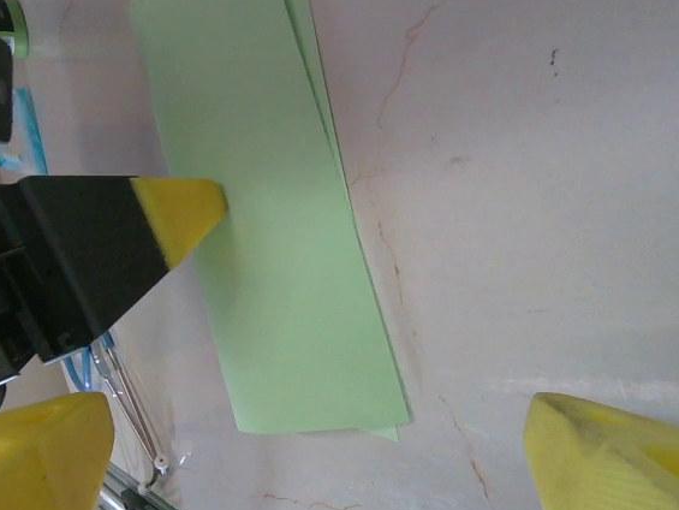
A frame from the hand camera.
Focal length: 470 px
[request] Is the paper located at [308, 365] less than 3 inches from the gripper's fingertips? Yes or no?
[reply] no
